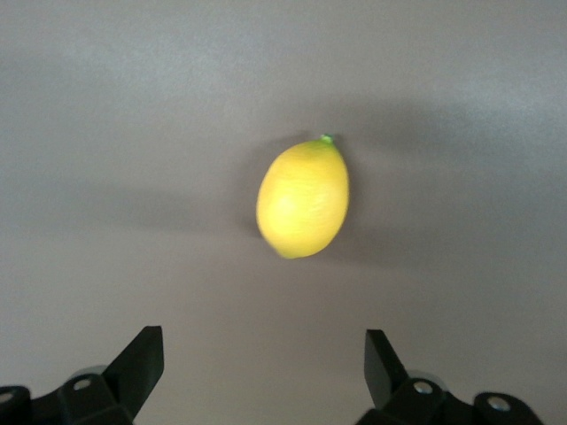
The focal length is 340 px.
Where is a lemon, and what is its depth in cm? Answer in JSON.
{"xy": [303, 198], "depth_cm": 21.0}
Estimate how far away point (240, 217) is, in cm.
27.9
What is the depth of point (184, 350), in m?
0.324
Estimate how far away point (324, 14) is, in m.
0.230
